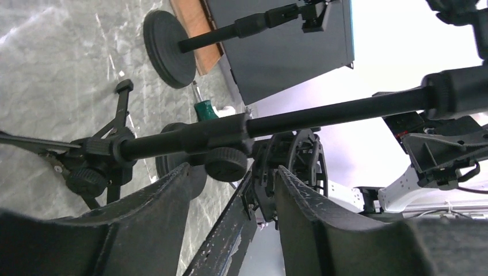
### Robot, how far forward along the gripper's axis is the wooden board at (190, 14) from your fingertips?
Options: 124 mm | 211 mm | 359 mm
359 mm

### What's the sideways correction so the jaws line up with the wooden board?
Options: right 89 mm | left 89 mm
left 89 mm

### If we only count the gripper's forward direction, how far is the green screwdriver at (205, 113) from the fingertips?
Options: 211 mm | 147 mm | 305 mm | 440 mm
211 mm

### In which direction and by how much should the end effector translate sideways to align with the green screwdriver at (205, 113)?
Options: left 58 mm | right 58 mm
left 58 mm

